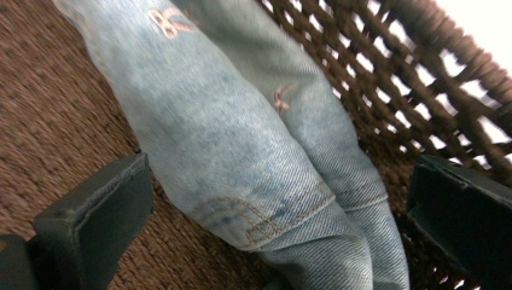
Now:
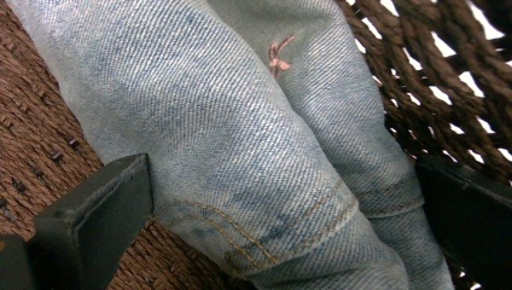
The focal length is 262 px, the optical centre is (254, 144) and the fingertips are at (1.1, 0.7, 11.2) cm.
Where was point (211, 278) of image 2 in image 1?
[228, 271]
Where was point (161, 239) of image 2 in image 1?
[188, 238]
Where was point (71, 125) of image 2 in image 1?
[125, 147]
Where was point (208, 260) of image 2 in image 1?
[226, 254]
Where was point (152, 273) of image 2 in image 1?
[180, 266]
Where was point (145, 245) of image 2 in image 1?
[175, 243]
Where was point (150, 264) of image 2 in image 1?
[179, 258]
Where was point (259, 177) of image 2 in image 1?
[269, 176]
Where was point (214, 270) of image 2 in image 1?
[230, 264]
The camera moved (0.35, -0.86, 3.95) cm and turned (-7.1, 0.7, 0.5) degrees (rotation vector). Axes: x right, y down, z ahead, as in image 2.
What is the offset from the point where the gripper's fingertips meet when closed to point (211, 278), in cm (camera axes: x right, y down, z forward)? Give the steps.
Same point in image 1: (228, 271)
Lens distortion: small
Corrected for the turn = (228, 271) rotated by (7.1, -0.7, -0.5) degrees = (227, 233)
Disparity in y = 233 - 278 = -45 px
Pixels from centre = 233 - 144 = 89 px
Depth = (focal length · move down - pixels from centre · move ahead) / disparity = (262 · (-0.86) - 89 · 3.95) / (-45) = (-225.32 - 351.55) / (-45) = -576.87 / (-45) = 12.8 cm
Right of the camera = (x - centre x) · depth / focal length = (211 - 254) · 12.8 / 262 = -2.1 cm
Down from the camera = (y - centre y) · depth / focal length = (278 - 144) · 12.8 / 262 = 6.5 cm
From the fingertips = (right, down, depth) - fingertips = (-2.1, 6.5, 12.8) - (1.1, 0.7, 11.2) = (-3.2, 5.8, 1.6) cm
If I closed now, would that point be between the fingertips? no
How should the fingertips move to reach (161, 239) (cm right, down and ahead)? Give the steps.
Same point in image 1: (188, 238)
Lens distortion: small
Corrected for the turn = (188, 238) rotated by (7.1, -0.7, -0.5) degrees = (188, 204)
Disparity in y = 204 - 239 = -35 px
Pixels from centre = 204 - 144 = 60 px
Depth = (focal length · move down - pixels from centre · move ahead) / disparity = (262 · (-0.86) - 60 · 3.95) / (-35) = (-225.32 - 237) / (-35) = -462.32 / (-35) = 13.2 cm
Right of the camera = (x - centre x) · depth / focal length = (161 - 254) · 13.2 / 262 = -4.7 cm
Down from the camera = (y - centre y) · depth / focal length = (239 - 144) · 13.2 / 262 = 4.8 cm
From the fingertips = (right, down, depth) - fingertips = (-4.7, 4.8, 13.2) - (1.1, 0.7, 11.2) = (-5.8, 4.1, 2.0) cm
If I closed now, would that point be between the fingertips? no
